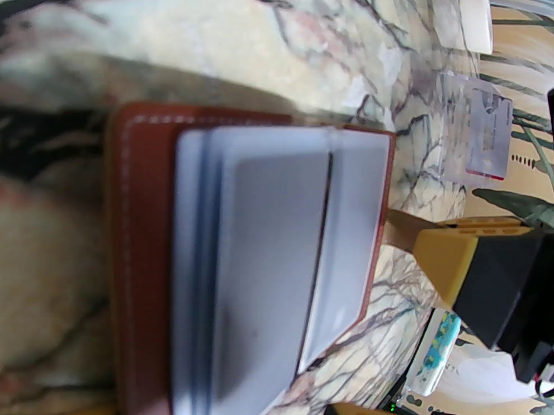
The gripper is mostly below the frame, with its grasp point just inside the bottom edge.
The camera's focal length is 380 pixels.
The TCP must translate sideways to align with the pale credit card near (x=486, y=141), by 283mm to the right.
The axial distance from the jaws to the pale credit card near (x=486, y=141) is 241mm.
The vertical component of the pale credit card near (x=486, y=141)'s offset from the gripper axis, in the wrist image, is 33mm up.
